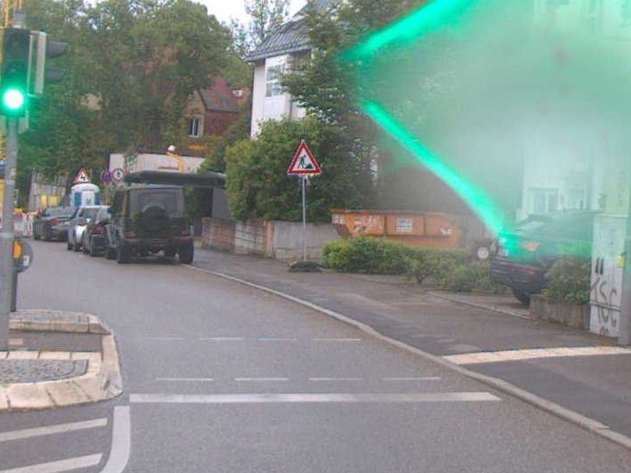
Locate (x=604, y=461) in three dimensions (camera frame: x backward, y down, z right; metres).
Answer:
(-9.02, 1.37, 1.84)

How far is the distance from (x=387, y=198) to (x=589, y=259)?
25.0 m

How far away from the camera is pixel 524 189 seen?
39761 millimetres

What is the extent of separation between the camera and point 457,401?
39.0 feet

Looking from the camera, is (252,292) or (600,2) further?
(600,2)

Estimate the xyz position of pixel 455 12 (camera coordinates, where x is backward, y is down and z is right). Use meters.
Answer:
(-50.11, -7.55, 4.97)

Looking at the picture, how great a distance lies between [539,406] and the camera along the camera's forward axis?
38.0 ft

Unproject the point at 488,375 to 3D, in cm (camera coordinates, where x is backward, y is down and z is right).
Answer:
(-1344, 126, 164)

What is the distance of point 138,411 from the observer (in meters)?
10.9

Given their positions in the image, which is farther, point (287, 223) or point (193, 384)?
point (287, 223)

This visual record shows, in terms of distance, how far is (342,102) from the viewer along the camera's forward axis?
140 ft

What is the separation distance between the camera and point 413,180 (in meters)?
43.1

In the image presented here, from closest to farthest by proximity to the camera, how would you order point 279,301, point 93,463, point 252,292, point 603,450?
point 93,463 < point 603,450 < point 279,301 < point 252,292

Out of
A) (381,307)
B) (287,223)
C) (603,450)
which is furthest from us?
(287,223)

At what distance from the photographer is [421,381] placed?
43.2 ft

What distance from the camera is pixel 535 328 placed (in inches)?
742

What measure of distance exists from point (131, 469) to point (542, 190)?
3132 centimetres

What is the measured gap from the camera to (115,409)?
36.5ft

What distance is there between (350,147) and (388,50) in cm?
301

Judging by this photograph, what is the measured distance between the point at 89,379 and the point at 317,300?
12.2m

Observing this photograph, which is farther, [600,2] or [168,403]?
[600,2]

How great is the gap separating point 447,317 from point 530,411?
30.8 feet

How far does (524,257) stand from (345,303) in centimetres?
304
